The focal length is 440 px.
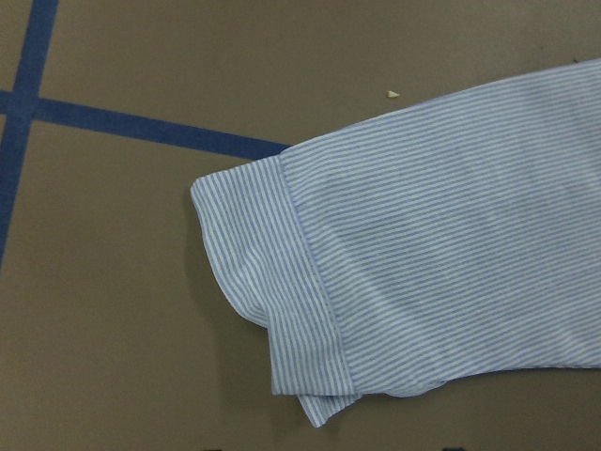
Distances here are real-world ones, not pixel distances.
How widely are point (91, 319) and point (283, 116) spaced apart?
0.120 metres

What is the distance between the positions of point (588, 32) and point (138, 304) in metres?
0.266

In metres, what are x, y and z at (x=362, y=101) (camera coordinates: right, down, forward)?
(0.029, -0.060, 0.207)

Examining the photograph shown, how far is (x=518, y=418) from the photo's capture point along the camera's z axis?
0.692 ft

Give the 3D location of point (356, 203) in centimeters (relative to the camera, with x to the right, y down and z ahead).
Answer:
(2.5, -1.1, 19.8)

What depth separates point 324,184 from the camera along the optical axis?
194mm

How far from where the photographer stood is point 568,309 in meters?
0.216

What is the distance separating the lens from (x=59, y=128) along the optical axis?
181mm

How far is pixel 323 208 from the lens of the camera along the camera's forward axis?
194 mm

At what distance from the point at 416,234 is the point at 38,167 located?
166 mm

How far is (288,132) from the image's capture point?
200 millimetres

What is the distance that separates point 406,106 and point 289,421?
155 mm

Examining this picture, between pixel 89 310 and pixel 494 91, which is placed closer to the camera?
pixel 89 310

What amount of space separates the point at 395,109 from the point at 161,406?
0.556 ft

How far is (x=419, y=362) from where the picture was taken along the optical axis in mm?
196

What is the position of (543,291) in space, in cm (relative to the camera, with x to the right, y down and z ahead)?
(11.9, 3.1, 21.4)

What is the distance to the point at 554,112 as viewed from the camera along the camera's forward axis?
0.225m

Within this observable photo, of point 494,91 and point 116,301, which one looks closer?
point 116,301

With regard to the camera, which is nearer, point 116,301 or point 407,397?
point 116,301

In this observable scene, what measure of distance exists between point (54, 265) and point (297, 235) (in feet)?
0.328

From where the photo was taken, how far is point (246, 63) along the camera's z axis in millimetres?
198
